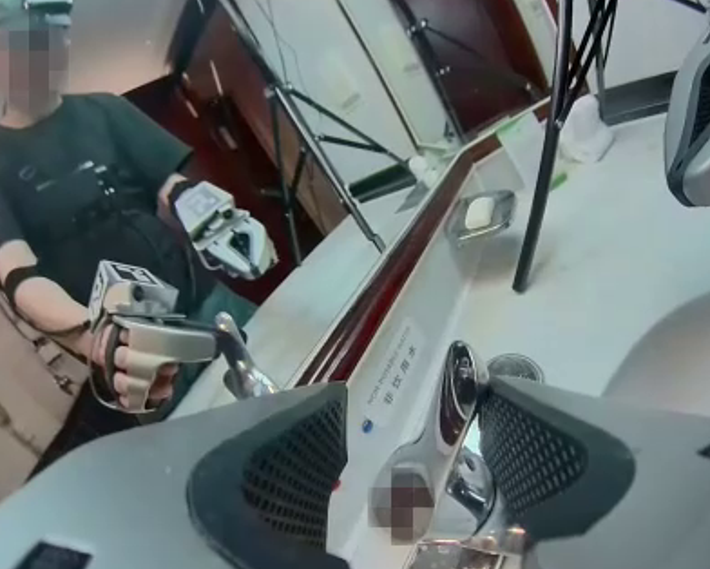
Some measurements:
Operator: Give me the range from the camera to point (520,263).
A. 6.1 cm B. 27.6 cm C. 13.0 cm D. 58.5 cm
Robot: B
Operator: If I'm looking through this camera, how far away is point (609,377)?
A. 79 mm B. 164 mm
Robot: B
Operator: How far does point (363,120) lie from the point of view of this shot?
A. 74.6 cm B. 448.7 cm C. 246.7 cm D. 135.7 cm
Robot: A
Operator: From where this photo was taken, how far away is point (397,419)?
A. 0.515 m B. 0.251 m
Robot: B
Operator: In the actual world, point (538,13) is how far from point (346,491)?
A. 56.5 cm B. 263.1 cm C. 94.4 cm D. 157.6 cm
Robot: C
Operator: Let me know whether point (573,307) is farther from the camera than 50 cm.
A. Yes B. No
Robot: B
